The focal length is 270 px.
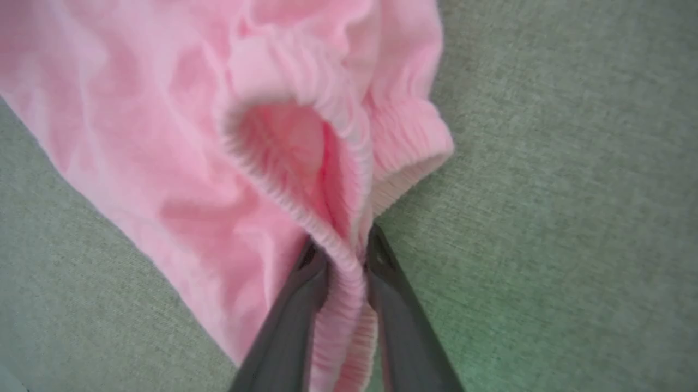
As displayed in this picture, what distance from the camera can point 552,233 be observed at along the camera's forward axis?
3.82 inches

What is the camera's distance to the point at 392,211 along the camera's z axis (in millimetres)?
105

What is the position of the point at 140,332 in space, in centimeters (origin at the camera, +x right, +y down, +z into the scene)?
(-10.0, 6.7, 12.6)

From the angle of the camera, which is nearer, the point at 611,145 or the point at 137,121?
the point at 611,145

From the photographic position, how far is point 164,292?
0.405ft

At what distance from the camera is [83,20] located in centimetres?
11.7

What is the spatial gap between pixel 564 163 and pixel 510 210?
0.027m

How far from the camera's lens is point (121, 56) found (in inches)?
4.56

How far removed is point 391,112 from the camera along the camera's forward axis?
0.092 m

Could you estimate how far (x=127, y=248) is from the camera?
0.414ft

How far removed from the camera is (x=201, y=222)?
0.111m

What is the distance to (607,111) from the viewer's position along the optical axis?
9.7 centimetres

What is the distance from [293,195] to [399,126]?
0.139 ft

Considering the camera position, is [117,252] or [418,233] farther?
[117,252]

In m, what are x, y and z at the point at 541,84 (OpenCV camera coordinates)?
(0.075, -0.043, 0.101)

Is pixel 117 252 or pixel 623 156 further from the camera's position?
pixel 117 252

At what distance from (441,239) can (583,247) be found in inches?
2.01

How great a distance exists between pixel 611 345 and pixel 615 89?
9.5 centimetres

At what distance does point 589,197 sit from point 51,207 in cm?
25.1

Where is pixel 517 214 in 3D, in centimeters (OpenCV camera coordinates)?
(6.4, 0.7, 10.0)

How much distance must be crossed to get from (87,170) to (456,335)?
0.173 meters
